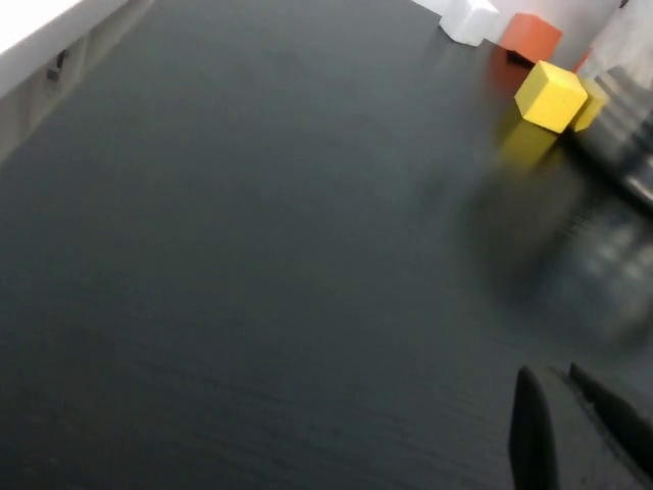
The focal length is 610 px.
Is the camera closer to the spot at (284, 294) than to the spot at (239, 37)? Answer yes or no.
Yes.

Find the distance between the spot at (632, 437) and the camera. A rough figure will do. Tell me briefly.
Roughly 9 centimetres from the viewpoint.

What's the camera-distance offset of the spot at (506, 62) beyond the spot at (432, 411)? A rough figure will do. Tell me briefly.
39 centimetres behind.

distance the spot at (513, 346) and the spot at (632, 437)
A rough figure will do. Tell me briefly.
~19 centimetres

